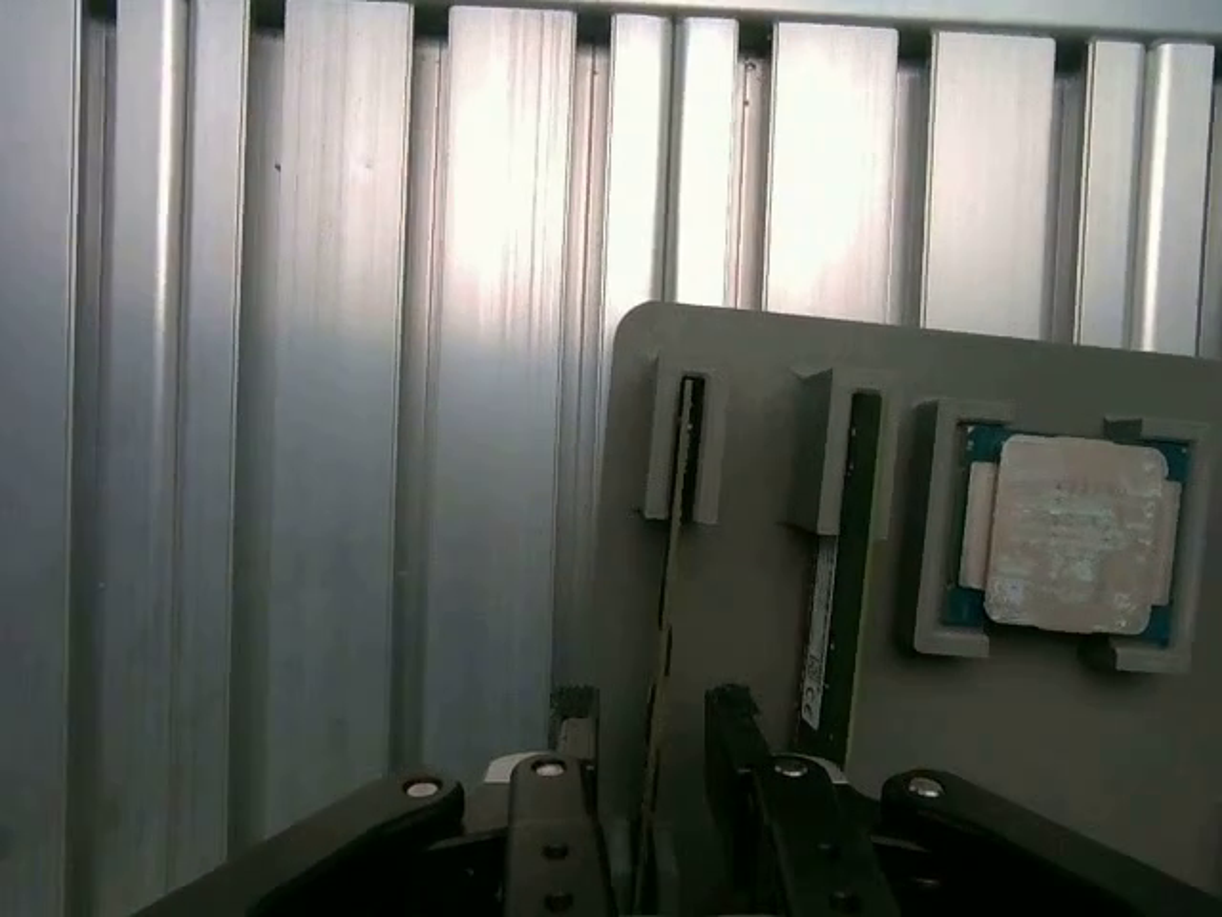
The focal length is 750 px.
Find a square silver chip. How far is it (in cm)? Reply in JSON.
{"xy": [1074, 532], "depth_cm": 16.4}
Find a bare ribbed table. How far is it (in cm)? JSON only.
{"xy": [344, 383], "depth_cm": 18.1}
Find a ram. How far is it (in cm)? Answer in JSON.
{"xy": [667, 572], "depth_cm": 15.9}
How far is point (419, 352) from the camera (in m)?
0.182
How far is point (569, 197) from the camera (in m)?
0.183
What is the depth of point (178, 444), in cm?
18.1
